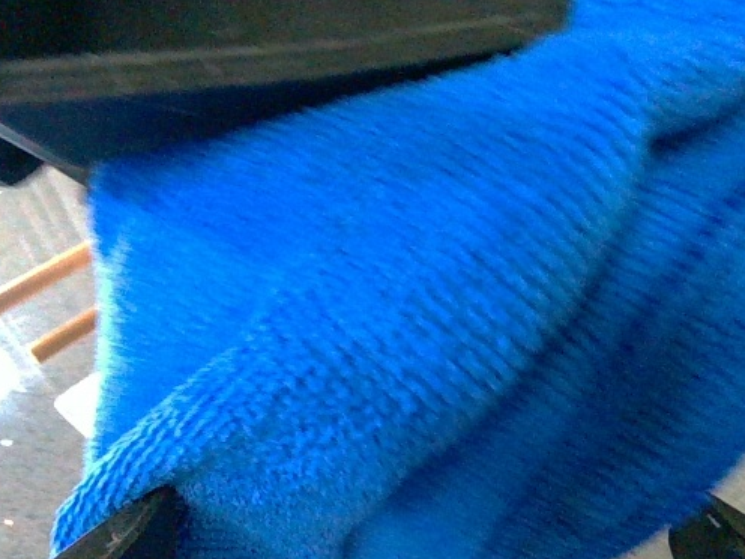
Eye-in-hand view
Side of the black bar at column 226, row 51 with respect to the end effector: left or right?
left
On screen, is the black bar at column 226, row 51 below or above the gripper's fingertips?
above
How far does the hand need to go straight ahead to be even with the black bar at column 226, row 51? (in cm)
0.8
